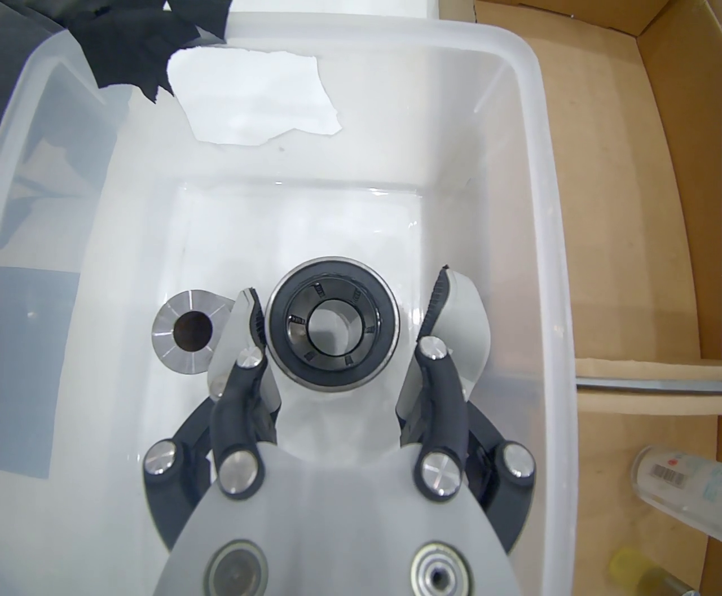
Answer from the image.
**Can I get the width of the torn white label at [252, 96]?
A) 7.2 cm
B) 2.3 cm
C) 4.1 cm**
A

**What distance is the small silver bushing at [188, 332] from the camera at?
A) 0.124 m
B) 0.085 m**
A

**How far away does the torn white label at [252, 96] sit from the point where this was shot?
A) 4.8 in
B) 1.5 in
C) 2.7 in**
A

